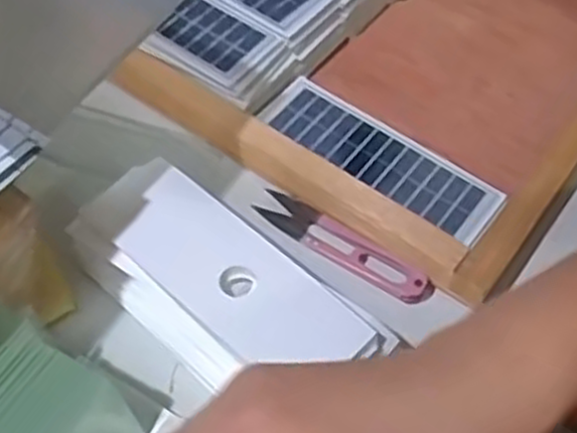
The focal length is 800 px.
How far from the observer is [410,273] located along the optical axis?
16.54 inches

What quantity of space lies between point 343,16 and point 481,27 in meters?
0.102

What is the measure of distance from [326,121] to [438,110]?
0.075m

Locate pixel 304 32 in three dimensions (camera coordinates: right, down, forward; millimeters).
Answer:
(10, -114, 495)

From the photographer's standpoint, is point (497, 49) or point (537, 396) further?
point (497, 49)

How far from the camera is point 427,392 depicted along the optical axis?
0.245m

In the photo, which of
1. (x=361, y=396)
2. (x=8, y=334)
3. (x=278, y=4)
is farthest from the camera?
(x=278, y=4)

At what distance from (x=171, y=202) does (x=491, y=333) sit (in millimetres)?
178

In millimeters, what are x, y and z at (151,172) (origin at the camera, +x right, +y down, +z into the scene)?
(-69, -22, 403)

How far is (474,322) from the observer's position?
28.8 cm

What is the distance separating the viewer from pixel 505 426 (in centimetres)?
24.4

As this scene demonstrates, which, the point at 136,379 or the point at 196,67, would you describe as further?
the point at 196,67

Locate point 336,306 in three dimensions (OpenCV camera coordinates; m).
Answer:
(0.022, 0.041, 0.365)

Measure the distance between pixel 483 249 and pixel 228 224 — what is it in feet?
0.447

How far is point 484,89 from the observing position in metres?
0.509

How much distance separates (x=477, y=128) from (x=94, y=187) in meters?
0.231

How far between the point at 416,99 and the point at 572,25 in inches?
5.31

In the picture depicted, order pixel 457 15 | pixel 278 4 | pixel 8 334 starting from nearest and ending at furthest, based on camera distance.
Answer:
pixel 8 334 < pixel 278 4 < pixel 457 15

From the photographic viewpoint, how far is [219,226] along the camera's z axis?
0.388 m

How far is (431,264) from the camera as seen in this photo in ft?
1.354

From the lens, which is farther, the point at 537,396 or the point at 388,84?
the point at 388,84

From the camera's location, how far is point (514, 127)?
0.489m

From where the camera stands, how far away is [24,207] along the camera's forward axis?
0.347 metres
